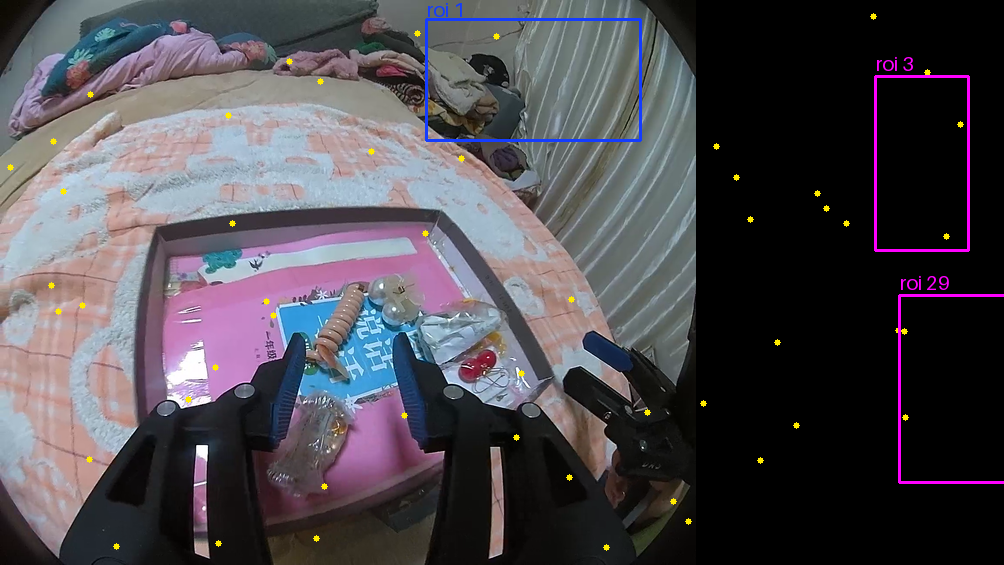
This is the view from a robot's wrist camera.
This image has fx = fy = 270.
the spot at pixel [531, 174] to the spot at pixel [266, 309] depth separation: 0.971 m
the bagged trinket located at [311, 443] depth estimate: 0.130 m
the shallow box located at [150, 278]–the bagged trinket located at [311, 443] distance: 0.161 m
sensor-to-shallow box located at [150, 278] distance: 0.161 m
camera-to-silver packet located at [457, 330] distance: 0.189 m
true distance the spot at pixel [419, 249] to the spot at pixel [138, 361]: 0.282 m
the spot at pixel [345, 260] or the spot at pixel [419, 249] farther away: the spot at pixel [419, 249]
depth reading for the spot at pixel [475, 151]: 1.267 m
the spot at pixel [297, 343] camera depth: 0.110 m
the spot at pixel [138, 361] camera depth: 0.118 m
